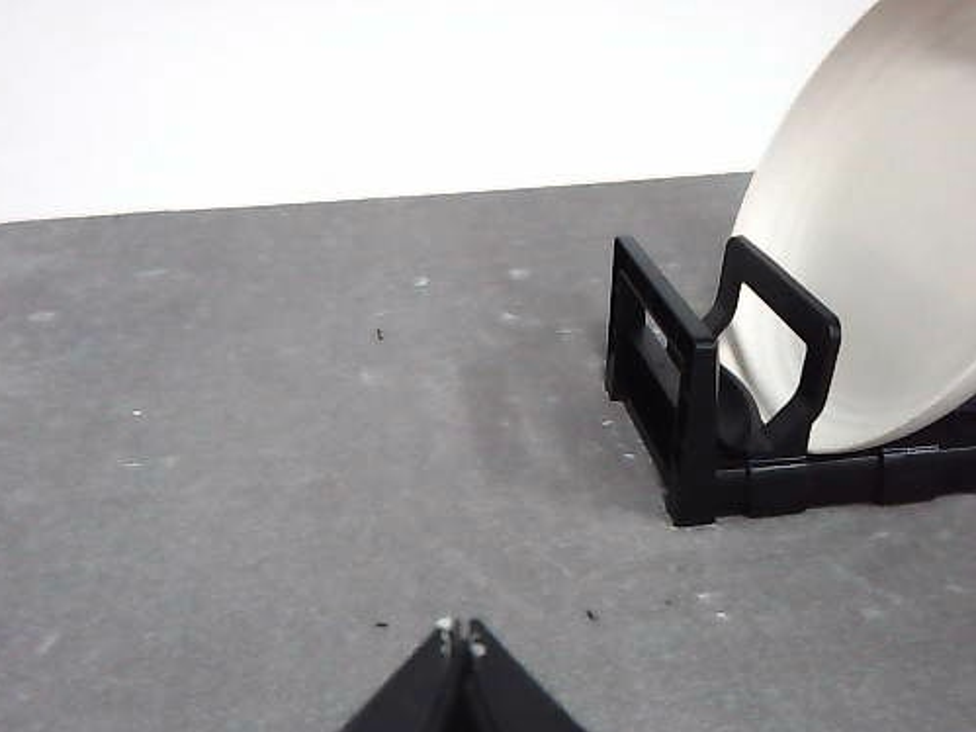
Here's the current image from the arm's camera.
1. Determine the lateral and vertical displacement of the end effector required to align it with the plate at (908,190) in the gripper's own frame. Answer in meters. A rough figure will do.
Move the gripper 0.19 meters right and 0.05 meters up.
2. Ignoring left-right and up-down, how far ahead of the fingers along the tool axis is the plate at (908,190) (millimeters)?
272 millimeters.
